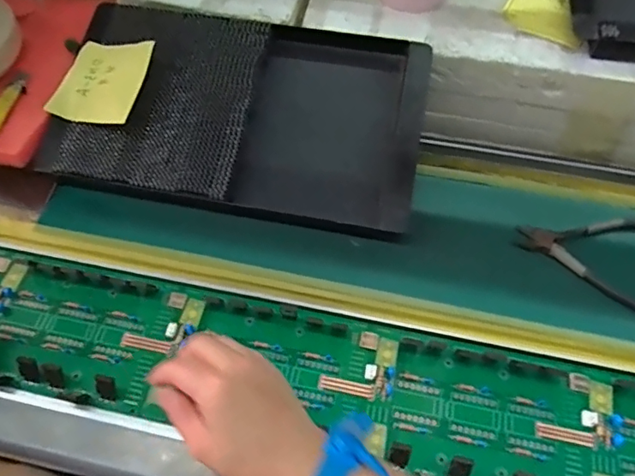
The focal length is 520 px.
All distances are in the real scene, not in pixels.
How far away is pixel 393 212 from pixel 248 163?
151 mm

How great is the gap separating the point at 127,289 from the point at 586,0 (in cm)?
57.8

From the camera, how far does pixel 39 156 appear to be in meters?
0.51

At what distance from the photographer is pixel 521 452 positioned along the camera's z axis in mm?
416

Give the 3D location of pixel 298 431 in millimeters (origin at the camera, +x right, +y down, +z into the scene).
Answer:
(-12, 121, 323)

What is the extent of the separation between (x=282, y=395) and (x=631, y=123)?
1.738 ft

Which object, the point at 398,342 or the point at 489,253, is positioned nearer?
the point at 398,342

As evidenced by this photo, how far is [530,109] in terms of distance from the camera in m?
0.61

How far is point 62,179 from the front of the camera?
51.1cm

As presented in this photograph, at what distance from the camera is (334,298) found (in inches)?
18.56

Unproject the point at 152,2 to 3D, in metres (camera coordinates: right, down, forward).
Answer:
(-0.186, -0.265, 0.574)

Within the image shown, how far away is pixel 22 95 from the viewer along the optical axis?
1.755ft

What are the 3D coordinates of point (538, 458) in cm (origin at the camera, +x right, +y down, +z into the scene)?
(17.4, 17.4, 41.3)

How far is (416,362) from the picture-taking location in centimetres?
45.3

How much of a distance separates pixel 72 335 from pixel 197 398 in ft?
0.65

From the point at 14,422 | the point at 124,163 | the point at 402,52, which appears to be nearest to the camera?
the point at 14,422

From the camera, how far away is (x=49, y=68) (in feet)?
1.76

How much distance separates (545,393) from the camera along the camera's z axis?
0.44m

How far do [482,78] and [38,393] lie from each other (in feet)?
1.80

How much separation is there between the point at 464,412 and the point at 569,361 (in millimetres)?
106

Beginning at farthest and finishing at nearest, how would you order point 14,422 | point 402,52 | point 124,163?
point 402,52, point 124,163, point 14,422

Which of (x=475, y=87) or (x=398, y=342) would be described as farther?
(x=475, y=87)
